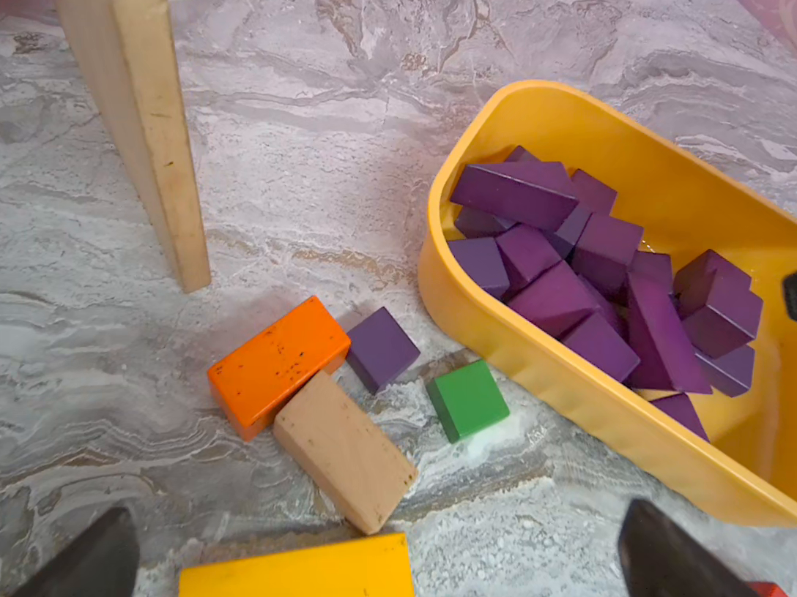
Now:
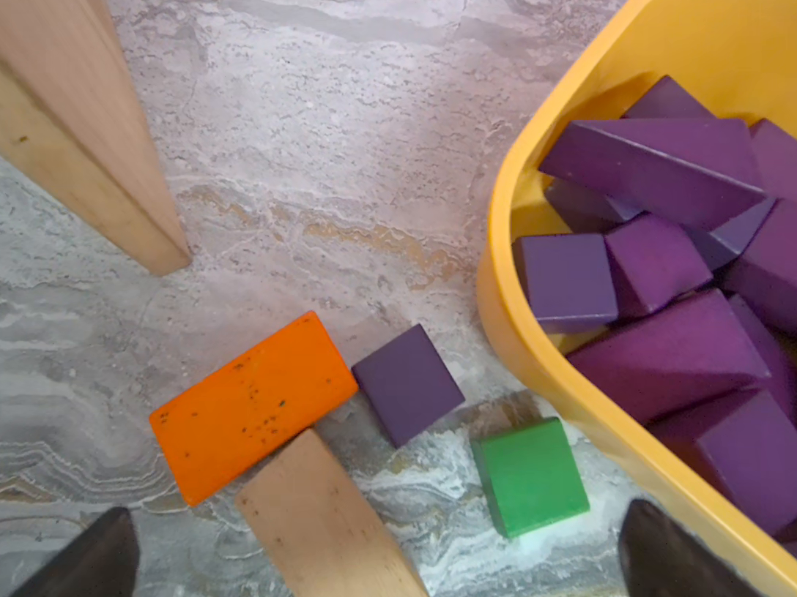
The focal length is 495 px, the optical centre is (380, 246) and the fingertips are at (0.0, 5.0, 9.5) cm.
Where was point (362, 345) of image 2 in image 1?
[347, 324]
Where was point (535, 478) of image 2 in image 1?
[474, 397]
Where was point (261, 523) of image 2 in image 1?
[297, 432]
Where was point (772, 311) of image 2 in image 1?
[598, 282]
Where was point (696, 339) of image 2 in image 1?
[557, 293]
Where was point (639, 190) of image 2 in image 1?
[511, 208]
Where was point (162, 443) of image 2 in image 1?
[218, 391]
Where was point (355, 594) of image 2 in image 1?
[366, 468]
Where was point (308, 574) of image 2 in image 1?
[332, 460]
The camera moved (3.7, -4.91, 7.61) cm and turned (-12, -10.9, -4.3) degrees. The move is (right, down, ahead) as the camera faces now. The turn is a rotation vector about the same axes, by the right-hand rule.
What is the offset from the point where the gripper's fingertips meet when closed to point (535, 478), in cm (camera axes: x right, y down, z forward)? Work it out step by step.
Match in image 1: (474, 397)
Lens distortion: small
Without the rotation = (474, 397) rotated by (12, 10.9, 4.3) degrees = (562, 304)
Parallax in y = 304 - 478 = -174 px
Pixels from centre = 304 - 246 = 58 px
Depth = (focal length * move down - pixels from centre * move ahead) / parallax = (495 * (-4.91) - 58 * 7.61) / (-174) = (-2430.45 - 441.38) / (-174) = -2871.83 / (-174) = 16.5 cm
Right of the camera ≈ 5.2 cm
Down from the camera ≈ 7.3 cm
Offset = (right, down, depth) - fingertips = (5.2, 7.3, 16.5) - (0.0, 5.0, 9.5) = (5.2, 2.3, 7.0) cm
Between the fingers? no
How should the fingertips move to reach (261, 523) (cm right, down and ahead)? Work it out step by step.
Match in image 1: (297, 432)
Lens distortion: small
Without the rotation = (297, 432) rotated by (12, 10.9, 4.3) degrees = (385, 316)
Parallax in y = 316 - 523 = -207 px
Pixels from centre = 316 - 246 = 70 px
Depth = (focal length * move down - pixels from centre * move ahead) / parallax = (495 * (-4.91) - 70 * 7.61) / (-207) = (-2430.45 - 532.7) / (-207) = -2963.15 / (-207) = 14.3 cm
Right of the camera ≈ -3.4 cm
Down from the camera ≈ 7.5 cm
Offset = (right, down, depth) - fingertips = (-3.4, 7.5, 14.3) - (0.0, 5.0, 9.5) = (-3.4, 2.5, 4.8) cm
Between the fingers? no
